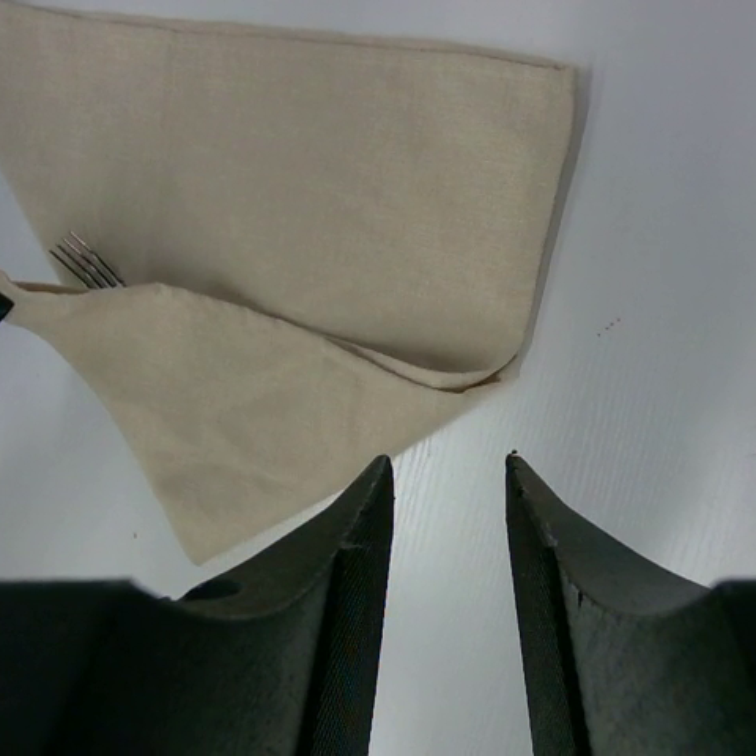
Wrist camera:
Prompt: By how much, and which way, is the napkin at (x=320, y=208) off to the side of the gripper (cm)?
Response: left: 7.4

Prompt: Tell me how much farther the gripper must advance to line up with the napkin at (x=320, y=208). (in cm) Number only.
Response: 22.2

